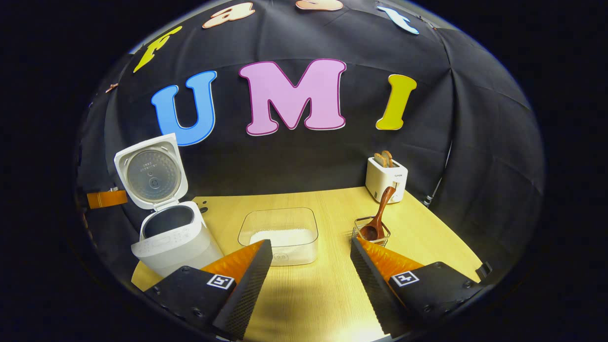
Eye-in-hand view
**Question:** How far is the wooden spoon at pixel (381, 214) to the spot at (177, 196) (meters)?
**Answer:** The distance is about 0.615 m.

**Question:** Would you say the spot at (177, 196) or the spot at (259, 153) is farther from the camera?
**Answer:** The farther one is the spot at (259, 153).

**Question:** how far is it the wooden table at pixel (309, 289) to the spot at (229, 185)
Report lengths in meters.
**Answer:** The distance is about 0.599 m.

**Question:** From this vantage point, how far off is the wooden table at pixel (309, 289) (meters)?
**Answer:** The camera is 0.286 m from the wooden table at pixel (309, 289).

**Question:** What's the depth of the spot at (318, 174) in this frame (meters)?
**Answer:** Maybe 0.710 m.

**Question:** How far from the camera would you say the white toaster at pixel (385, 179) is (meters)?
**Answer:** I'd say 0.565 m.

**Question:** What's the camera depth reading for the wooden spoon at pixel (381, 214) (meters)?
**Answer:** Looks like 0.387 m.

